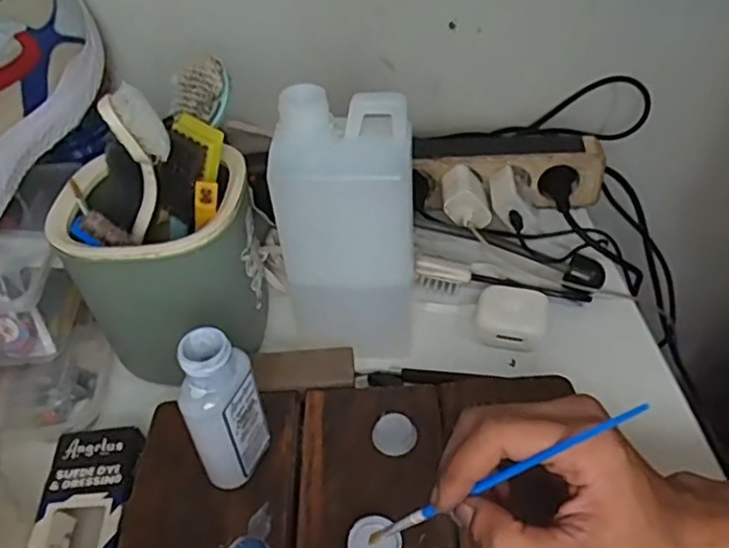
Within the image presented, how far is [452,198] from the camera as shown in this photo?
0.573m

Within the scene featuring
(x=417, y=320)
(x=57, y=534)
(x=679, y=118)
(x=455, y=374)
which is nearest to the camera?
(x=57, y=534)

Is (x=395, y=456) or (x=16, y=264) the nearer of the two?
(x=395, y=456)

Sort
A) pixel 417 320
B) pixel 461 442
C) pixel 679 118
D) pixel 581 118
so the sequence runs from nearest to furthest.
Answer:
pixel 461 442 → pixel 417 320 → pixel 581 118 → pixel 679 118

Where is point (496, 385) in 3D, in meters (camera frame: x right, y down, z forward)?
(0.090, 0.076, 0.449)

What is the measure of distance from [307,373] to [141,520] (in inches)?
5.44

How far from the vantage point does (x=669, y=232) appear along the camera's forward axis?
1.052m

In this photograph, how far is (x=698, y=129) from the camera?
912mm

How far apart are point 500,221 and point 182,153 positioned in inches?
11.52

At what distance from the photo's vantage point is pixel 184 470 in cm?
40.9

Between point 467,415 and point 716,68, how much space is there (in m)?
0.723

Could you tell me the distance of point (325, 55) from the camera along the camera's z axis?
0.663 metres

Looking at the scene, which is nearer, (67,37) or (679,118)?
(67,37)

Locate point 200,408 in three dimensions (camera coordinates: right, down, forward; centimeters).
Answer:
(-8.7, 7.1, 34.9)

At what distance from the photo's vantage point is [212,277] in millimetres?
424

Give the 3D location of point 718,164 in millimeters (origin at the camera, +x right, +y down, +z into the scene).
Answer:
(509, -157, 949)

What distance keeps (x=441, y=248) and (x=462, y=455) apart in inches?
12.78

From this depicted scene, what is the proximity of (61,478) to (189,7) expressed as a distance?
43.3 centimetres

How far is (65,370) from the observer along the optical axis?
52.0 centimetres

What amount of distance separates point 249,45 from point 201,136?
26.0 cm

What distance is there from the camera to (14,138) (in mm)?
477

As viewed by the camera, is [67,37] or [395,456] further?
[67,37]

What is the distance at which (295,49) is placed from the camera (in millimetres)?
657
